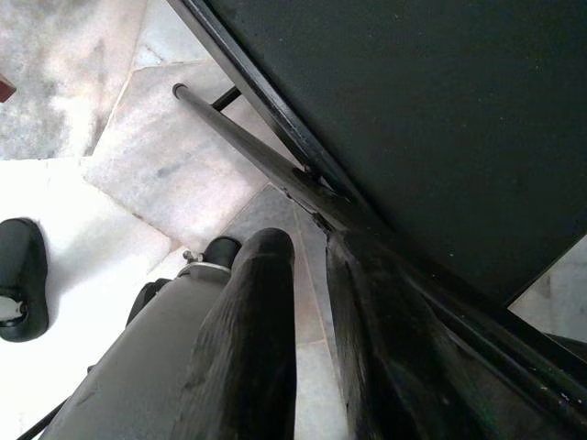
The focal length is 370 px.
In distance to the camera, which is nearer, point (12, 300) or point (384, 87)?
point (384, 87)

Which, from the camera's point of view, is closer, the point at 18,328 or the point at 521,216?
the point at 521,216

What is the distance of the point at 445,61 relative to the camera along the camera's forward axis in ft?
0.77

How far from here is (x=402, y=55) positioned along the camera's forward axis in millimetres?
233

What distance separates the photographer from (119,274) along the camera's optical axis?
636 mm

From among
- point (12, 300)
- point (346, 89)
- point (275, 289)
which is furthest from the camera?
point (12, 300)

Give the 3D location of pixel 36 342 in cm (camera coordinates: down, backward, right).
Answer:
(20.9, -62.1, -43.3)

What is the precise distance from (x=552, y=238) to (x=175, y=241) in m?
0.55

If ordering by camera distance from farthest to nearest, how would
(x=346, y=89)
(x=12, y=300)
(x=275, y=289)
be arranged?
1. (x=12, y=300)
2. (x=346, y=89)
3. (x=275, y=289)

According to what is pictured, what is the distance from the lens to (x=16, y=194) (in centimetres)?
59.4

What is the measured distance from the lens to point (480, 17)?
23.7cm

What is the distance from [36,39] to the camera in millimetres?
583

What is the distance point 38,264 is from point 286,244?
0.66m

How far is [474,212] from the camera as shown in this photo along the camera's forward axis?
24.7cm

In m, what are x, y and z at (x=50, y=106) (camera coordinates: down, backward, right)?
(-0.180, -0.593, -0.391)

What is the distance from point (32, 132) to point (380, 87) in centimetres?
59.8

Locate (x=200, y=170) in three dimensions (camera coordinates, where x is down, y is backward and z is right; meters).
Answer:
(-0.080, -0.628, -0.158)

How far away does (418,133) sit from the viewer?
0.24 m

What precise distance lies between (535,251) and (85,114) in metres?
0.64

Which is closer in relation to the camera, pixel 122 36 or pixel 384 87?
pixel 384 87

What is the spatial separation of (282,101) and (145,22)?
491 millimetres

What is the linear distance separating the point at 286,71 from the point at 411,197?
4.46 inches

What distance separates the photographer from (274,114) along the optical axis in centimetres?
24.6
